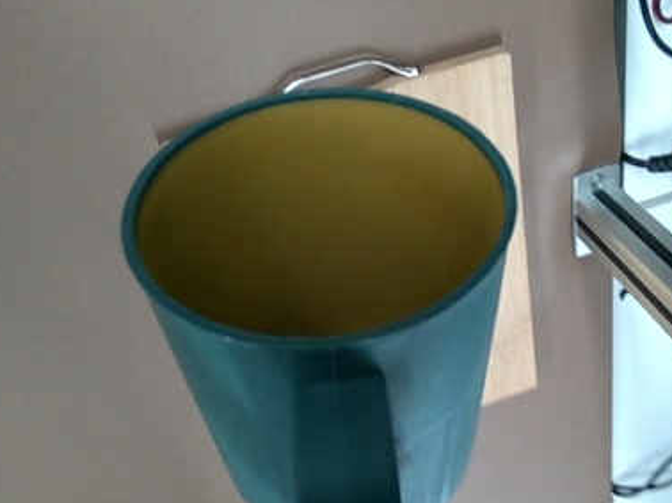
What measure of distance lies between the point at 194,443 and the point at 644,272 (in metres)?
0.404

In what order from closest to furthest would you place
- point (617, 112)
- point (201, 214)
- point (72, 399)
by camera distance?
1. point (201, 214)
2. point (617, 112)
3. point (72, 399)

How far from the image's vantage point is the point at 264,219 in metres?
0.188

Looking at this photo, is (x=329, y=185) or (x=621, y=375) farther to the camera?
(x=621, y=375)

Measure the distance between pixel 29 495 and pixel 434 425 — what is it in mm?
567

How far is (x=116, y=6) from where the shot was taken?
42.5 cm

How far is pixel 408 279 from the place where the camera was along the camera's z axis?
0.663 feet

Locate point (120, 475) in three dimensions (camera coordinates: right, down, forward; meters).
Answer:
(-0.190, 0.199, 0.614)

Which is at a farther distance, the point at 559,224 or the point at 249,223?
the point at 559,224

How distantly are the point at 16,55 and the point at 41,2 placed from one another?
0.035 metres

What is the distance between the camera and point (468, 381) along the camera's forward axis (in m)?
0.146

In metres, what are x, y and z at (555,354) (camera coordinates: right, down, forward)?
(0.215, 0.100, 0.651)

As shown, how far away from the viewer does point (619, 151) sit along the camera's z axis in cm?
54.0

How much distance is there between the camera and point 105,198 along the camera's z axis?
0.483 metres

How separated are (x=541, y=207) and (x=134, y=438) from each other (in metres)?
0.394

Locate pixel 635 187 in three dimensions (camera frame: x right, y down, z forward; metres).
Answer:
(0.255, -0.055, 0.571)

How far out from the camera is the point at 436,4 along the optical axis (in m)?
0.459

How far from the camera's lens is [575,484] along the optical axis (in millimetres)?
776

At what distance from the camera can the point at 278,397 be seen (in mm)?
131

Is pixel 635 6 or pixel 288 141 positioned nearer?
pixel 288 141

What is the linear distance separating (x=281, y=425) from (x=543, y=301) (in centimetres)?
51.0

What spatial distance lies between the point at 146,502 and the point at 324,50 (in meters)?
0.437

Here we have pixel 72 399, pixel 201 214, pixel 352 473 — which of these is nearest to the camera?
pixel 352 473
